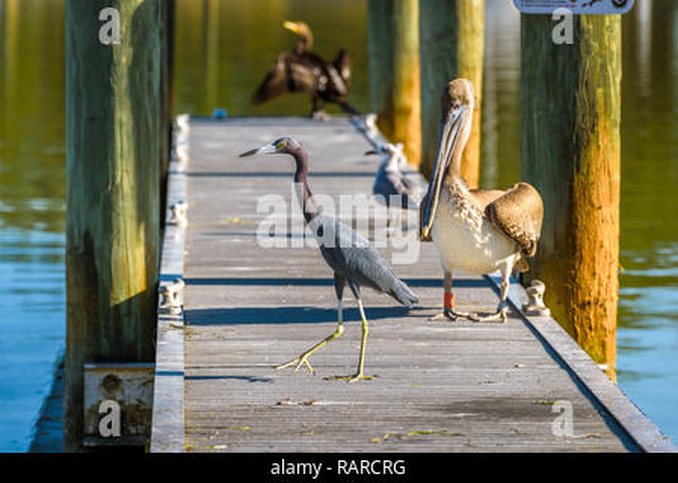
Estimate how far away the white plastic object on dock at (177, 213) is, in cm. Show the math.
Endpoints: (178, 200), (178, 226)
Real size ≈ 19.1 cm
Size in the image = 226 - 200 = 26 px
Focal length ≈ 2720 px
Depth = focal length × real size / size in the image = 2720 × 19.1 / 26 = 1998.2 cm
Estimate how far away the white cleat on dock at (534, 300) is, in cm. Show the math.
Endpoints: (536, 279), (536, 316)
Real size ≈ 20.5 cm
Size in the image = 316 - 279 = 37 px
Depth = focal length × real size / size in the image = 2720 × 20.5 / 37 = 1507.0 cm
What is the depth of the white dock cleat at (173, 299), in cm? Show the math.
Endpoints: (176, 278), (176, 315)
Real size ≈ 20.5 cm
Size in the image = 315 - 278 = 37 px
Depth = focal length × real size / size in the image = 2720 × 20.5 / 37 = 1507.0 cm
